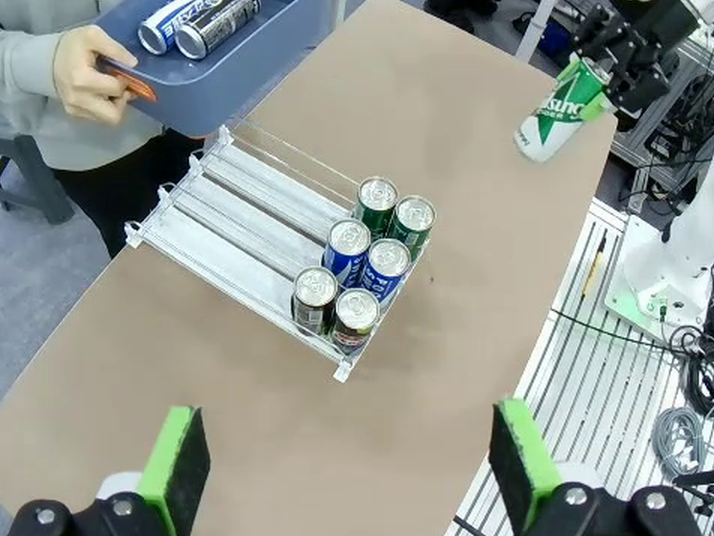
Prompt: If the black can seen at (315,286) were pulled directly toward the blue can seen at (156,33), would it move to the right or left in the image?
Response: Left

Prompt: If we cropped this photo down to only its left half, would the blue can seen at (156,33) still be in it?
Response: Yes

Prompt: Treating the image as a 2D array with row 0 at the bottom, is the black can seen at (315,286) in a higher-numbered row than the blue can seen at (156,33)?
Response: No

